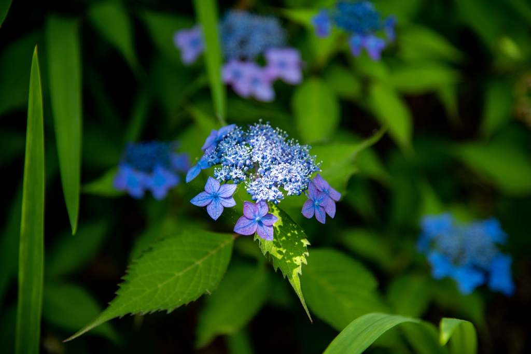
Prompt: Depth of the violet petal flower at (215, 197) from the viewer?
Response: Approximately 0.207 m

Prompt: Would the violet petal flower at (215, 197) make it through a 0.01 m-wide passage? Yes or no?
Response: No

Prompt: Jaw opening for the lacecap hydrangea bloom at (261, 176)?
Response: Approximately 0.081 m

Prompt: Where along the depth axis is the lacecap hydrangea bloom at (261, 176), counting from the camera?
Response: Approximately 0.214 m

